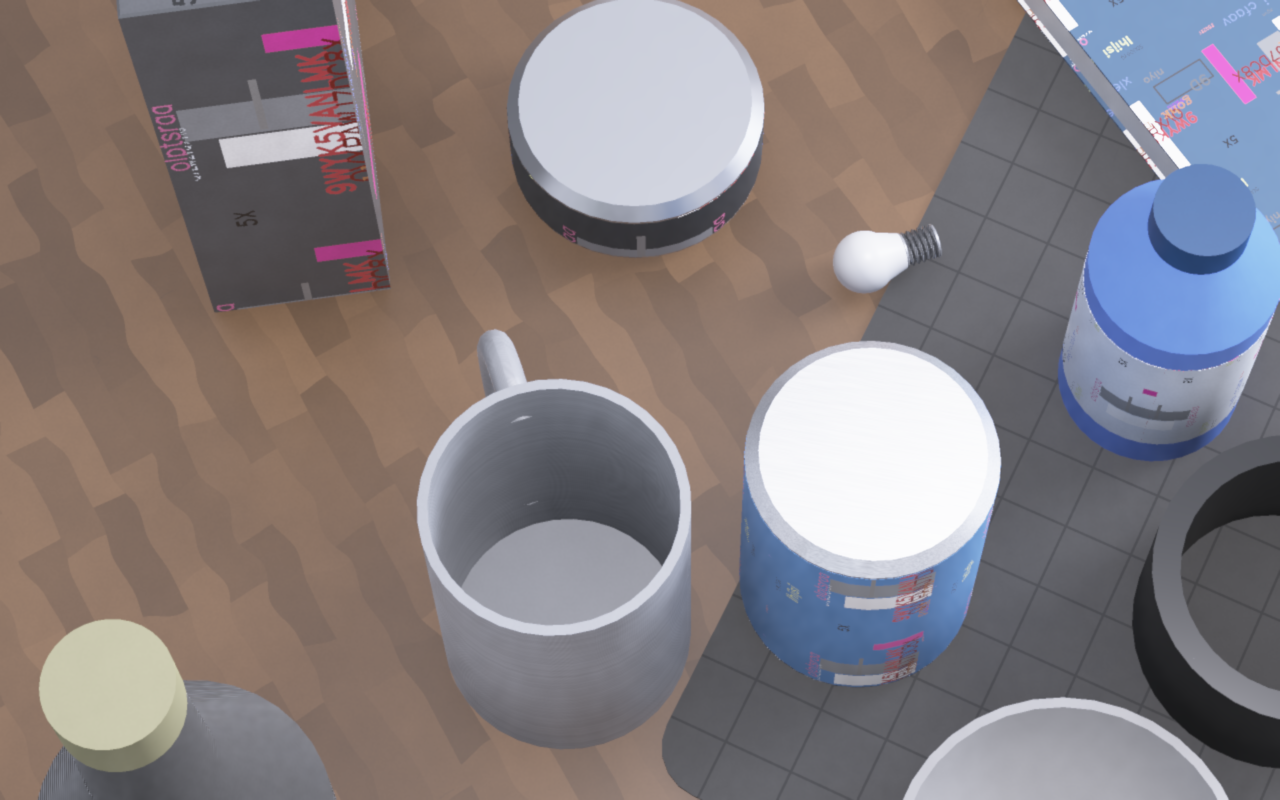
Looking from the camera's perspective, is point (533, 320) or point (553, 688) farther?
point (533, 320)

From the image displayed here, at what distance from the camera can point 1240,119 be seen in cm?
106.9

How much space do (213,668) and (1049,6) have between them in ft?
1.169

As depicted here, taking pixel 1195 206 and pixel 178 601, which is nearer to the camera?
pixel 1195 206

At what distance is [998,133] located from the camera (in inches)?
42.90

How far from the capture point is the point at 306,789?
2.625ft

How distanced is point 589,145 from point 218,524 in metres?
0.172

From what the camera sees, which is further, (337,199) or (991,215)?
(991,215)

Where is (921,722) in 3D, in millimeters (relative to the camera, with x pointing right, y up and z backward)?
(88, -101, -1010)

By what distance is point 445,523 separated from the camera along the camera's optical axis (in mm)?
967

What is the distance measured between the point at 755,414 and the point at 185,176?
0.191 m

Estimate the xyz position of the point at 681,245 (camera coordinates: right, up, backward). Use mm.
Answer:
(14, 51, -1067)

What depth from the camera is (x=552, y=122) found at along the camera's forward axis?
105.5cm

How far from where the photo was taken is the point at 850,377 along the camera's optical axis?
36.85 inches

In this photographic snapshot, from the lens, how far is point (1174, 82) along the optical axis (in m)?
1.075

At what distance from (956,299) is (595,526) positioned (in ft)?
0.472

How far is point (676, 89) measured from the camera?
1.060 metres
